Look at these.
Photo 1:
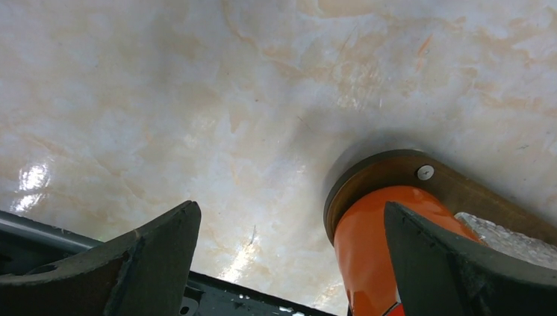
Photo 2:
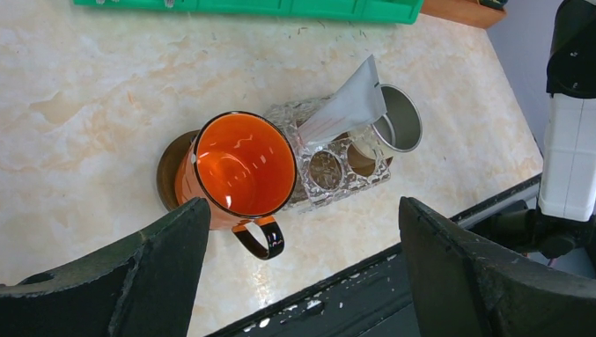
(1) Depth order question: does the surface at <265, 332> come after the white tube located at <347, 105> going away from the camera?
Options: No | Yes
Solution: Yes
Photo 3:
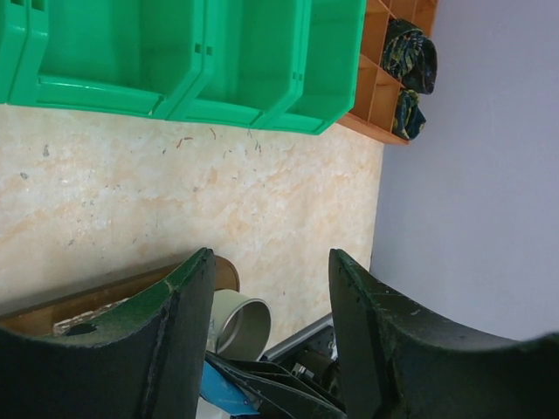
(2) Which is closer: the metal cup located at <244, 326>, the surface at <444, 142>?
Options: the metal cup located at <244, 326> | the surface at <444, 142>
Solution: the metal cup located at <244, 326>
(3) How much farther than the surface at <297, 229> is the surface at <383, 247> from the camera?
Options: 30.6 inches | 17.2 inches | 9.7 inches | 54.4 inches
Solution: 9.7 inches
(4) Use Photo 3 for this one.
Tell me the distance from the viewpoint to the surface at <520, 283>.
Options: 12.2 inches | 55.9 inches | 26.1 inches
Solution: 26.1 inches
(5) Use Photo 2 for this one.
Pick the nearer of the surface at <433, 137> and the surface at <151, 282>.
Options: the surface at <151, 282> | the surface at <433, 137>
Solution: the surface at <151, 282>
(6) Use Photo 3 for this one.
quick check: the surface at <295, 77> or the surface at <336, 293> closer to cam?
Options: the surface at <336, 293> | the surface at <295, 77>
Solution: the surface at <336, 293>
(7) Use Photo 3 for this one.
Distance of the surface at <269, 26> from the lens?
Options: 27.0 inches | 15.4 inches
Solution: 15.4 inches
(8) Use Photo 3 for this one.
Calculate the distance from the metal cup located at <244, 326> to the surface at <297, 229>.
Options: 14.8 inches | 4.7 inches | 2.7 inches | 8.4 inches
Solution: 8.4 inches
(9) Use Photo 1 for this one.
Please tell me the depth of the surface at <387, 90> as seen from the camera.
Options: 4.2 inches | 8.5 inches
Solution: 8.5 inches
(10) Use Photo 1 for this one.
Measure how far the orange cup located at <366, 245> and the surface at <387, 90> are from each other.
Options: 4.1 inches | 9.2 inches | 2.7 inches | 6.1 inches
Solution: 4.1 inches
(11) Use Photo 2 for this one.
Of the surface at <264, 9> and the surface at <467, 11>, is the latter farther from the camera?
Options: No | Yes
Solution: Yes
